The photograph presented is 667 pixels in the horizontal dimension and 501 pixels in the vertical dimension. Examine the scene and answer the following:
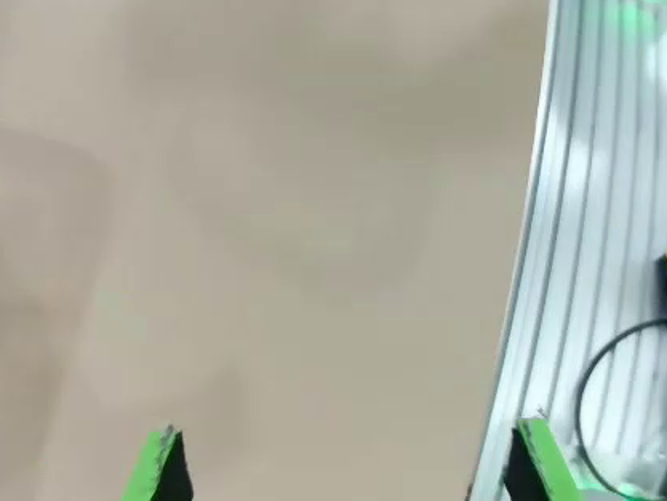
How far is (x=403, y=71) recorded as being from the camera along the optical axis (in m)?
0.411

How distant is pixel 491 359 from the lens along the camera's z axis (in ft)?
1.197

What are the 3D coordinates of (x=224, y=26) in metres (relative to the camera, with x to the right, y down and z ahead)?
(-0.080, -0.165, 0.401)

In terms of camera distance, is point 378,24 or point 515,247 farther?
point 378,24

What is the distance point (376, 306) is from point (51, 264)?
210 millimetres

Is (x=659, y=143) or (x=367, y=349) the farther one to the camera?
(x=659, y=143)

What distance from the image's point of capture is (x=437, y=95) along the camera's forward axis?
40.9cm

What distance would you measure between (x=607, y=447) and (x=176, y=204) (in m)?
0.452

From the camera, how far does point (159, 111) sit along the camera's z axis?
0.377 meters

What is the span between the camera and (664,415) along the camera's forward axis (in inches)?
20.57

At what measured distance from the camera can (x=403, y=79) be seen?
0.409 metres

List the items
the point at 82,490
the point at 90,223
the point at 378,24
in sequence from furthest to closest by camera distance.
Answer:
the point at 378,24 → the point at 90,223 → the point at 82,490

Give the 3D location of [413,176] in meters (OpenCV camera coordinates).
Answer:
(0.054, -0.050, 0.390)

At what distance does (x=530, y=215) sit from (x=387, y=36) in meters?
0.244

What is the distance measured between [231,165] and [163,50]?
0.105 meters

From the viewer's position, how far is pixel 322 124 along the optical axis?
391mm

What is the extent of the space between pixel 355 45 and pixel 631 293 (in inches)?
15.01

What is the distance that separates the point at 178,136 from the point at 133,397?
0.561 feet

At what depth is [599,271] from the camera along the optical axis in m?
0.553

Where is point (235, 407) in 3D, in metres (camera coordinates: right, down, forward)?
(-0.059, 0.093, 0.336)

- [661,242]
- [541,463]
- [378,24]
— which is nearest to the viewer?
[541,463]

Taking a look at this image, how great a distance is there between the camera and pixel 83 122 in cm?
36.8
